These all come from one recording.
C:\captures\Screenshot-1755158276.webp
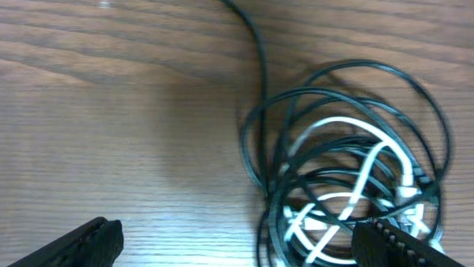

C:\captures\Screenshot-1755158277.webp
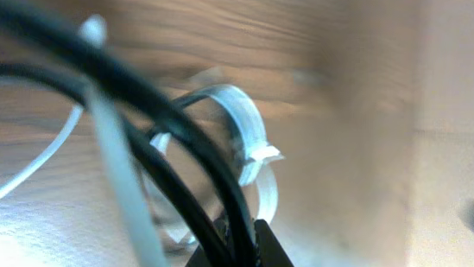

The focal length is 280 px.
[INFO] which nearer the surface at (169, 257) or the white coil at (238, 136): surface at (169, 257)
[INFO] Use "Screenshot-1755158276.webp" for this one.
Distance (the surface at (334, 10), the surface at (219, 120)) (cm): 13
